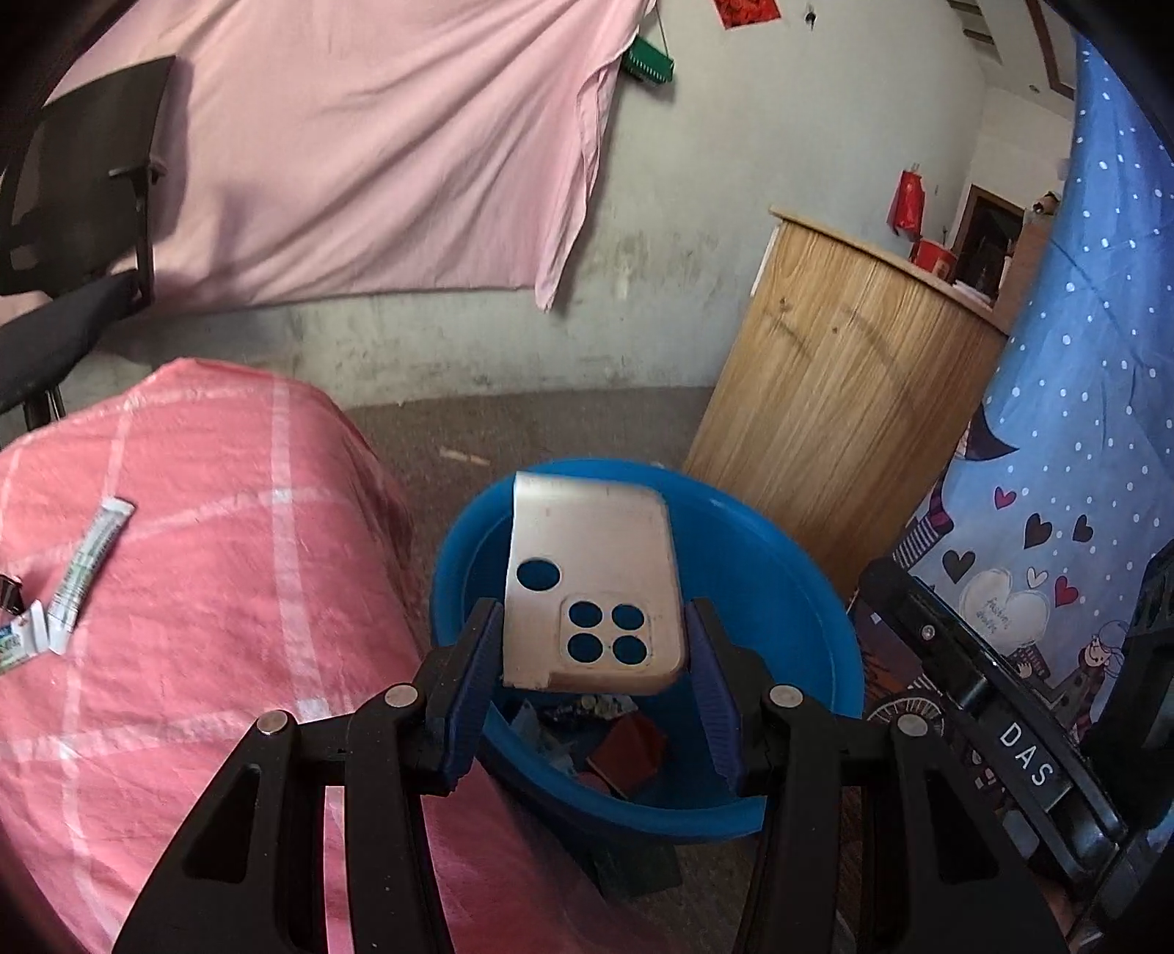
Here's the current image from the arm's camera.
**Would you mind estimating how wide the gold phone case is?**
~4.9 cm

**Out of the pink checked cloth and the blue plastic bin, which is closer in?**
the pink checked cloth

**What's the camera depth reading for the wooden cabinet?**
~52.0 cm

